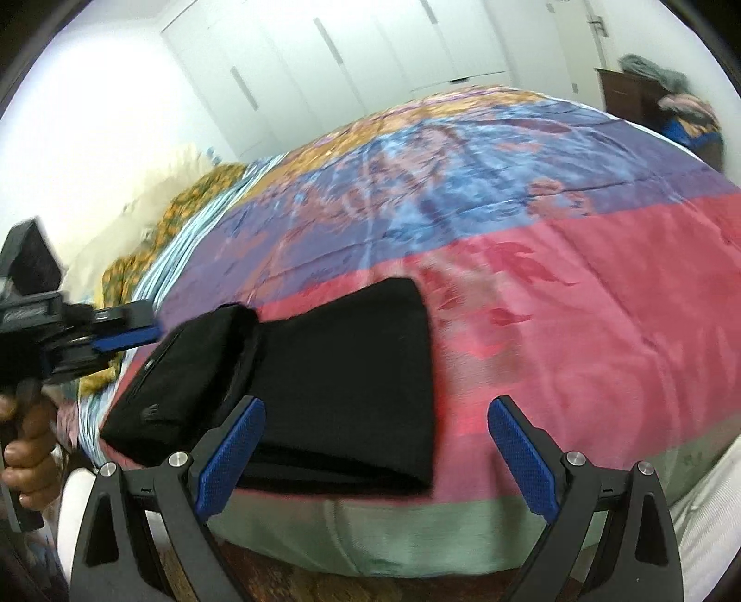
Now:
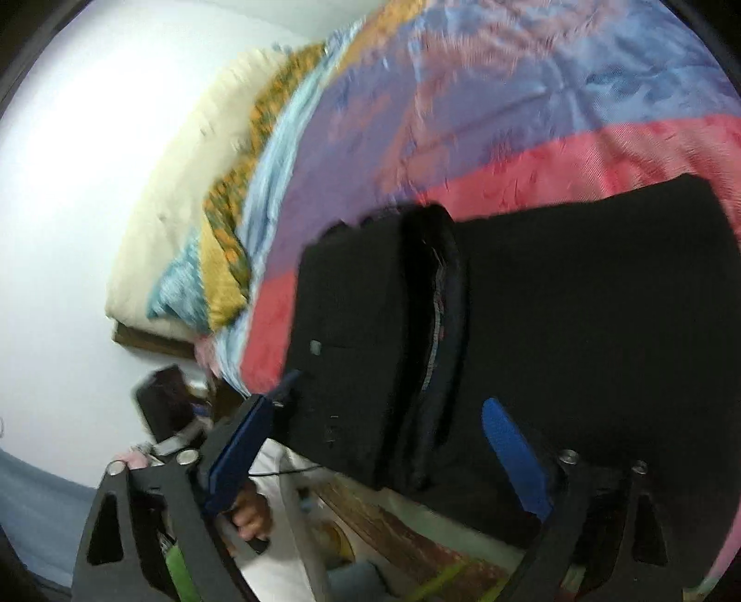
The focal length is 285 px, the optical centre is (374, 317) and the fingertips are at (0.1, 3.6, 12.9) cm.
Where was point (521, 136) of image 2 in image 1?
[327, 272]
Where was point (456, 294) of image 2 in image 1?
[250, 357]
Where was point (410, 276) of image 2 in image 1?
[227, 348]
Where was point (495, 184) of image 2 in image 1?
[300, 302]
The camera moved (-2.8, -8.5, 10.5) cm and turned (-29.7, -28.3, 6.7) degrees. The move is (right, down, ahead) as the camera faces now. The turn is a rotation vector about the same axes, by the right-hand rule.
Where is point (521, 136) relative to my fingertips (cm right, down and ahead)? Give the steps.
In image 1: (327, 272)
Lens distortion: too large to triangulate
Estimated depth ≈ 15.8 cm
Right of the camera ≈ 10.9 cm
Down from the camera ≈ -13.4 cm
Offset = (right, down, depth) - fingertips = (10.9, -13.4, 15.8) - (0.1, 3.6, 12.9) = (10.8, -17.0, 2.9) cm
Would closing now pinch that exact spot? no
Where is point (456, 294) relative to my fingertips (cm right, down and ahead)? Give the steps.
In image 1: (250, 357)
Lens distortion: too large to triangulate
Estimated depth ≈ 16.3 cm
Right of the camera = (x - centre x) · depth / focal length = (456 - 374) · 16.3 / 285 = 4.7 cm
Down from the camera = (y - centre y) · depth / focal length = (294 - 317) · 16.3 / 285 = -1.3 cm
Offset = (right, down, depth) - fingertips = (4.7, -1.3, 16.3) - (0.1, 3.6, 12.9) = (4.6, -4.9, 3.4) cm
Would closing now pinch that exact spot? no
